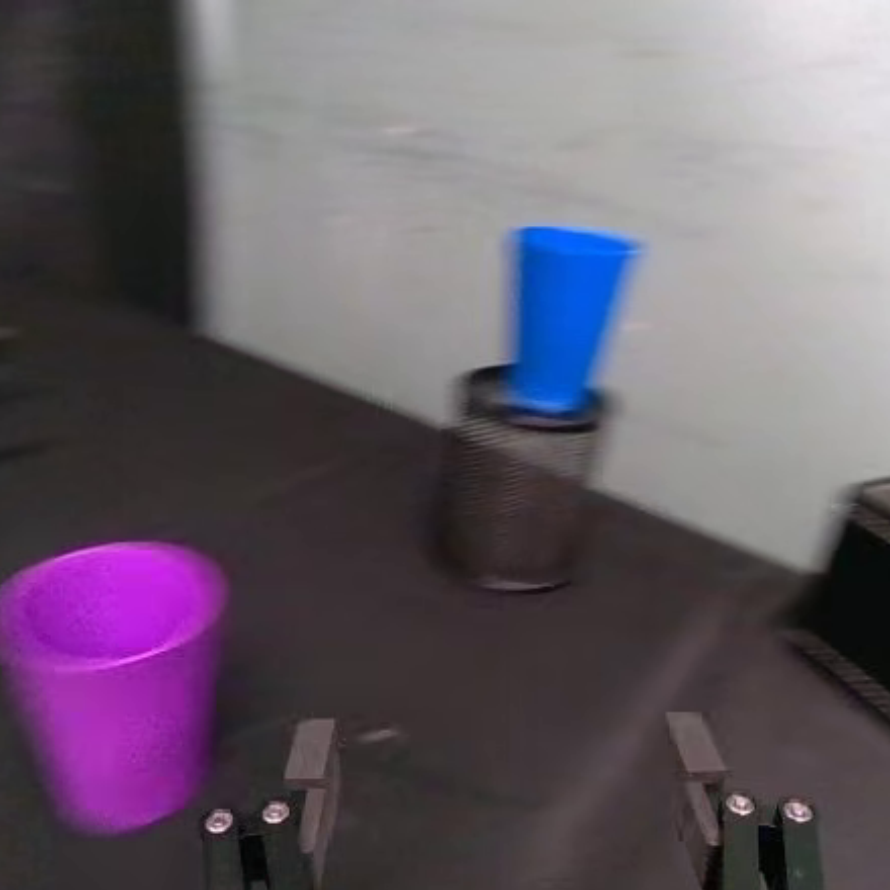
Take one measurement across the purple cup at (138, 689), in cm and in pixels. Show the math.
Actual size ≈ 9.4 cm
Endpoints: (80, 551), (186, 801)
Size in the image = √((186 − 80)² + (801 − 551)²) = 272 px
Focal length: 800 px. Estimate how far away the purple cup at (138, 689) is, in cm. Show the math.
Depth = focal length × actual size / size in the image = 800 × 9.4 / 272 = 27.6 cm
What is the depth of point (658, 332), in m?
0.76
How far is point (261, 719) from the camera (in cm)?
32.3
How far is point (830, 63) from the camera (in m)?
0.60
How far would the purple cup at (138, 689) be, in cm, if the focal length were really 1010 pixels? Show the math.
Depth = focal length × actual size / size in the image = 1010 × 9.4 / 272 = 34.9 cm
